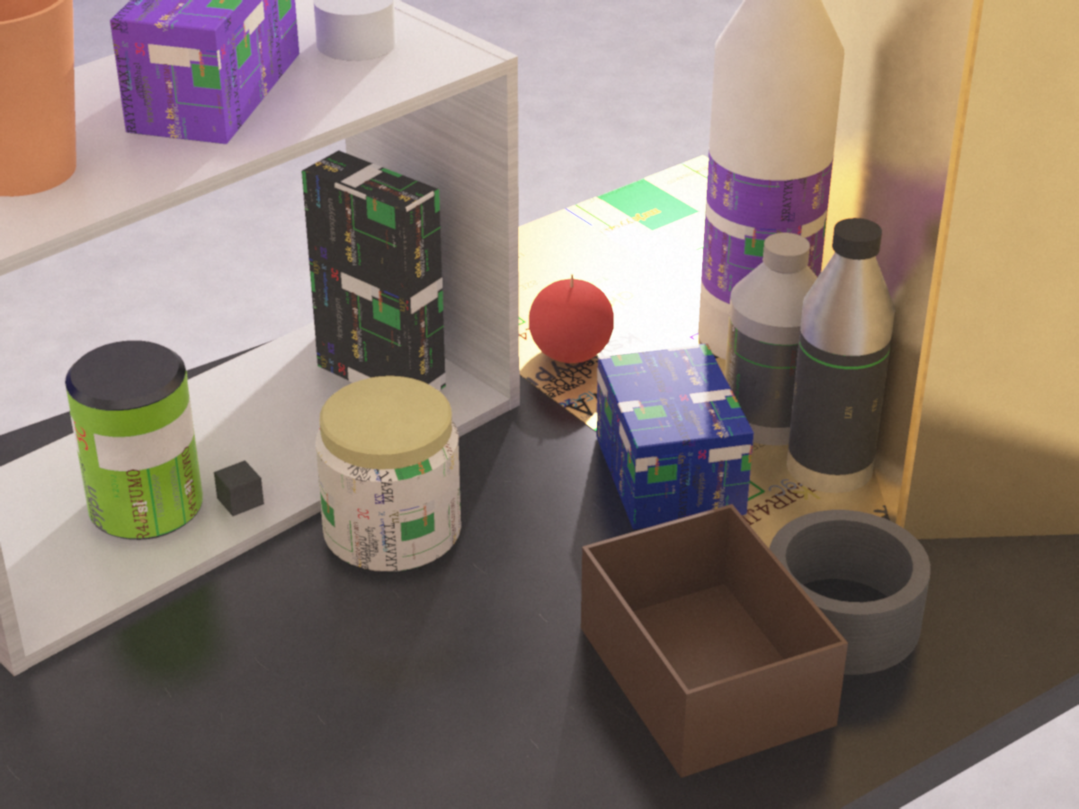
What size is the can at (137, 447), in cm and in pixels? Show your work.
True span ≈ 12.6 cm
Edges: (119, 342), (154, 537)
Apparent span = √((154 − 119)² + (537 − 342)²) = 198 px
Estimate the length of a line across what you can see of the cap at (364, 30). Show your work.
True span ≈ 4.9 cm
Edges: (316, 30), (395, 30)
Apparent span = 395 − 316 = 79 px
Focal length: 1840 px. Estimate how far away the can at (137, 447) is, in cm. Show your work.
Distance from the camera = focal length × true span / apparent span = 1840 × 12.6 / 198 = 117.1 cm
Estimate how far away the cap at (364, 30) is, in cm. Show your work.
Distance from the camera = focal length × true span / apparent span = 1840 × 4.9 / 79 = 114.1 cm
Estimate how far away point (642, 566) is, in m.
1.115
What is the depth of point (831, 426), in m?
1.201
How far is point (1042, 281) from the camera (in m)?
1.083
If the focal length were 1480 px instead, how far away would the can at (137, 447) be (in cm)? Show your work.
Distance from the camera = focal length × true span / apparent span = 1480 × 12.6 / 198 = 94.2 cm
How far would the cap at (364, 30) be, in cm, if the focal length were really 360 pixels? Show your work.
Distance from the camera = focal length × true span / apparent span = 360 × 4.9 / 79 = 22.3 cm
